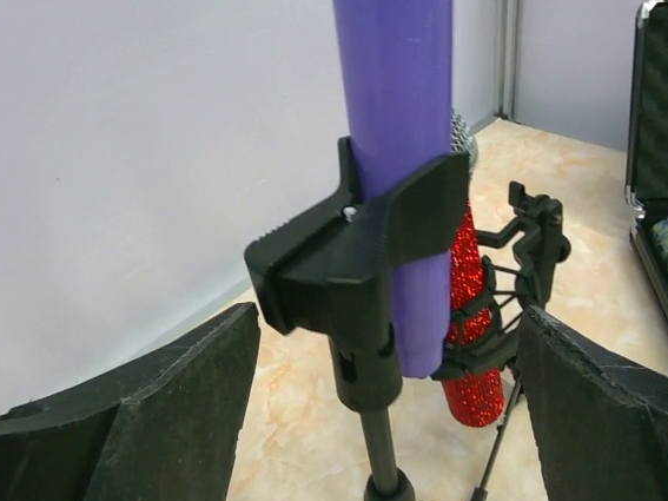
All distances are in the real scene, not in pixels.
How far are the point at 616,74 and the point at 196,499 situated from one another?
0.793m

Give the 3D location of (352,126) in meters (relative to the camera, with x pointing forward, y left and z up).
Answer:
(0.159, -0.006, 0.038)

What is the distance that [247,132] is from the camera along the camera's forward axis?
21.85 inches

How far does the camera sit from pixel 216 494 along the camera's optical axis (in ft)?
0.386

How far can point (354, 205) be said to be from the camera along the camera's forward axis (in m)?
0.152

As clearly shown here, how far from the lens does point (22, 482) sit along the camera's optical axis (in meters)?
0.058

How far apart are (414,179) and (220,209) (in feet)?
1.454

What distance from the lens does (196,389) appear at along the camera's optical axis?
0.105 metres

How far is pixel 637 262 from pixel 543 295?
257 millimetres

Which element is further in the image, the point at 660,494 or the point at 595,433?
the point at 595,433

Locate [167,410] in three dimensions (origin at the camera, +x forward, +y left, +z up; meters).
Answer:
(0.092, 0.029, -0.028)

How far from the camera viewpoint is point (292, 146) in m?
0.600

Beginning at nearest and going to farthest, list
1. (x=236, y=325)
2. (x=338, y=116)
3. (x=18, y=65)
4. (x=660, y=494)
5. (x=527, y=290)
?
(x=660, y=494) → (x=236, y=325) → (x=527, y=290) → (x=18, y=65) → (x=338, y=116)

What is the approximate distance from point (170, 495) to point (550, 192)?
0.628 meters

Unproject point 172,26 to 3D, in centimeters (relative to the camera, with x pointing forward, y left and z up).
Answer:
(46.2, 14.1, 19.7)

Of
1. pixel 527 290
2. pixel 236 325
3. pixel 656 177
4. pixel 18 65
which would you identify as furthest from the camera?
pixel 656 177

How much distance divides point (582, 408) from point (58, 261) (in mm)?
482

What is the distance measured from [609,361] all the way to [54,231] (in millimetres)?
475

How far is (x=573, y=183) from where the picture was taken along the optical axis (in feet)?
2.084

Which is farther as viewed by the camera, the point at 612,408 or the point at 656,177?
the point at 656,177

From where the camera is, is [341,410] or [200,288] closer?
[341,410]

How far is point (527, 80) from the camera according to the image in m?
0.809

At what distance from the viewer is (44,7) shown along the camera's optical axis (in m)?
0.397
